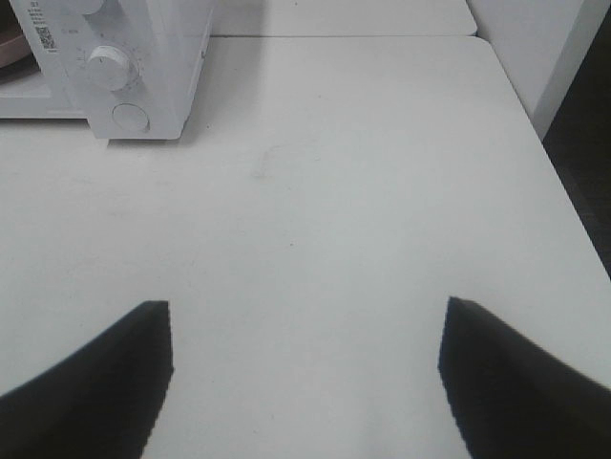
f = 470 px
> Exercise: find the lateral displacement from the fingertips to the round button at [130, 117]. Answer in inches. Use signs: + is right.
-6.8
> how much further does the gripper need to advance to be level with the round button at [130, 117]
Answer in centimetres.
40.0
